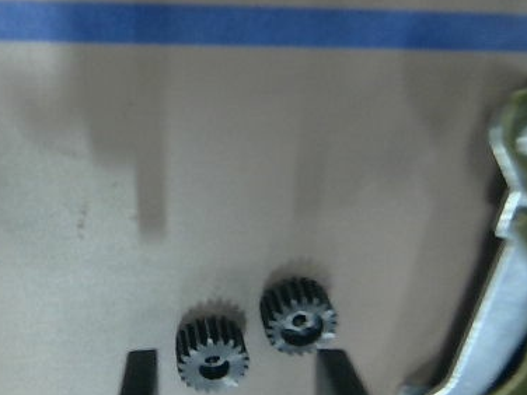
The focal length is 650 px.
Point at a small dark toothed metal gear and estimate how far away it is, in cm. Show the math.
Pixel: (299, 314)
Endpoints: (266, 332), (328, 301)
Size in the image = √((328 − 266)² + (332 − 301)²) = 69 px
Real size ≈ 2.0 cm
Distance from the camera = focal length × real size ÷ size in the image = 650 × 2.0 ÷ 69 = 18.8 cm
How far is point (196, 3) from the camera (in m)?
0.157
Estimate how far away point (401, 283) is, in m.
0.201
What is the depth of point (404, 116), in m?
0.176
